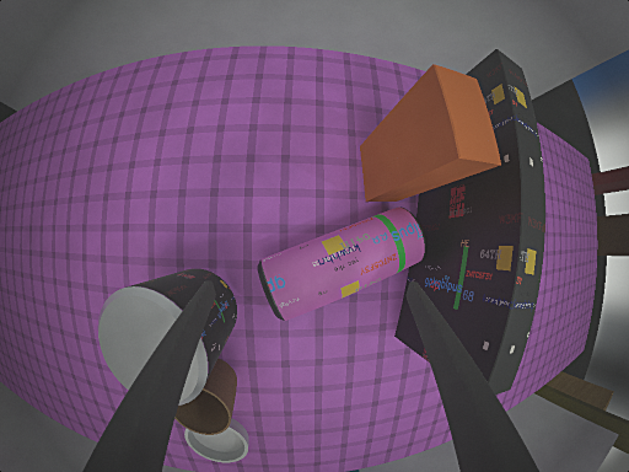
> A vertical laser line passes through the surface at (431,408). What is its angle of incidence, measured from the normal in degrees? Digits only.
0
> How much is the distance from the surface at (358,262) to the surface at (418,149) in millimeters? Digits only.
88
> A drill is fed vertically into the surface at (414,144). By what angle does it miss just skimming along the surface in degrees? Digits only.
0
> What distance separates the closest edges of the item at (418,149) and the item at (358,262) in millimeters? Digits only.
9
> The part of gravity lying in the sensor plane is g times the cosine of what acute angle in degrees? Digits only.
81
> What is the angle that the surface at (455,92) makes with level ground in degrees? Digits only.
0
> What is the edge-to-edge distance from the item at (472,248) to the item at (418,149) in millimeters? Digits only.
25
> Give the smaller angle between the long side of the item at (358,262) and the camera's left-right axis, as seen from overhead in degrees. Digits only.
21
